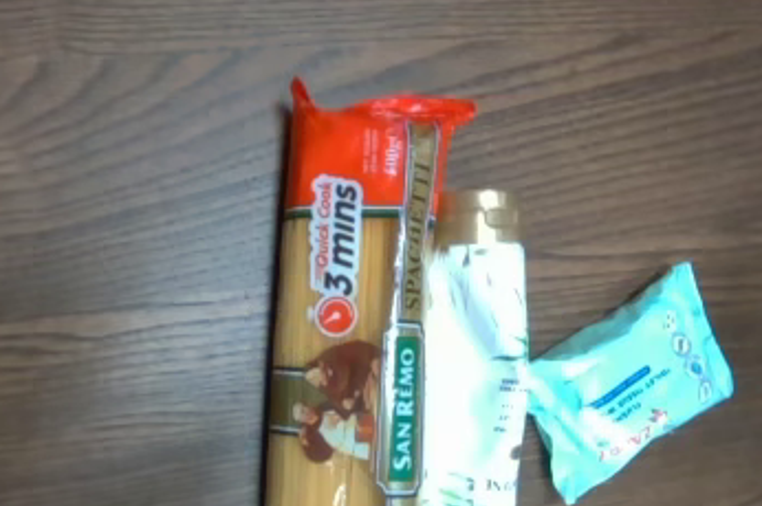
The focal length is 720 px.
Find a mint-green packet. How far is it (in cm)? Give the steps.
Pixel: (635, 375)
Edge pixels: (591, 328), (662, 434)
Span in pixels = √((662 - 591)² + (434 - 328)²) = 128 px
True span ≈ 6.9 cm
Depth = focal length · true span / span in pixels = 720 · 6.9 / 128 = 38.8 cm
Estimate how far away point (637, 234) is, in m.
0.42
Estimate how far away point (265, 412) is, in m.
0.37
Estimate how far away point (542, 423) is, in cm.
38.8
